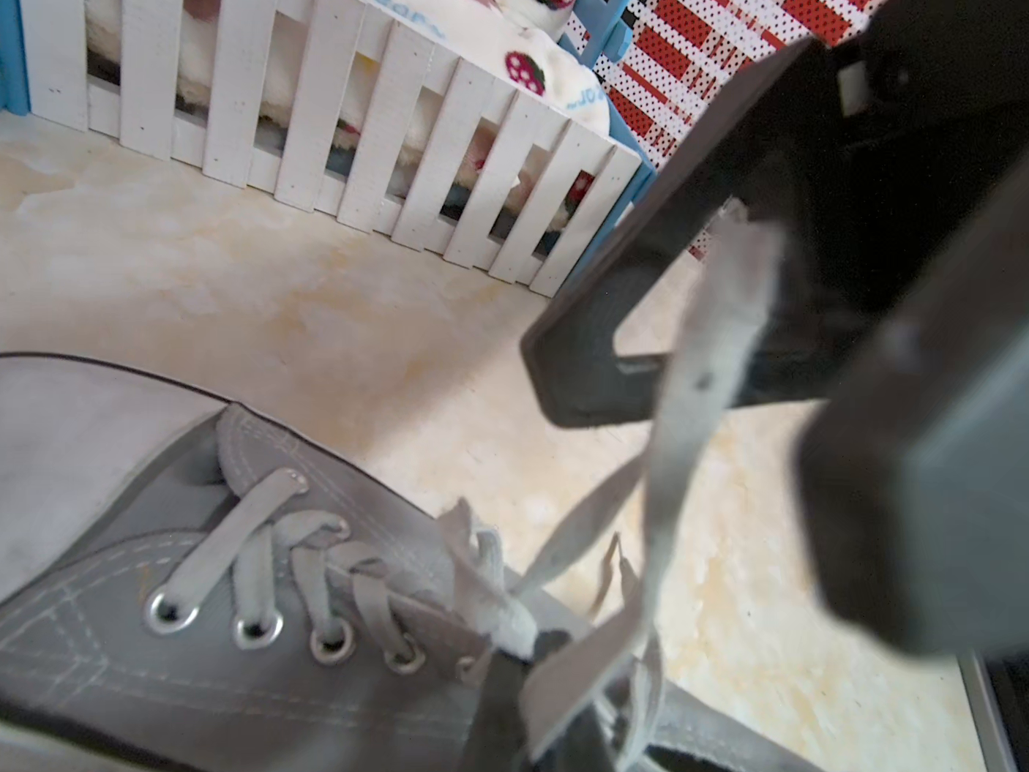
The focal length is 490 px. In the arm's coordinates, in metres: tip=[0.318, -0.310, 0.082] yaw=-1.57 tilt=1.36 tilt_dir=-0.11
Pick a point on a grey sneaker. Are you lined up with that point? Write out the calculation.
Grey sneaker: at (216, 634)
Spot straight below the gripper: (469, 715)
Offset right in the picture: about -0.056 m
Offset up in the picture: about 0.006 m
Picture right, in the arm's axes = (cos(yaw), sin(yaw)) = (cos(-1.57), sin(-1.57)) = (0.001, -1.000)
Picture up, in the arm's axes = (-sin(yaw), cos(yaw)) = (1.000, 0.001)
Move = offset right * picture right + offset up * picture up = -0.056 * (0.001, -1.000) + 0.006 * (1.000, 0.001) = (0.006, 0.056) m
Target = tip + move = (0.318, -0.310) + (0.006, 0.056) = (0.324, -0.254) m
Length of the move = sqrt(0.006^2 + 0.056^2) = 0.056 m
Lined up (within 0.02 m)? 0.056 >= 0.02, so no
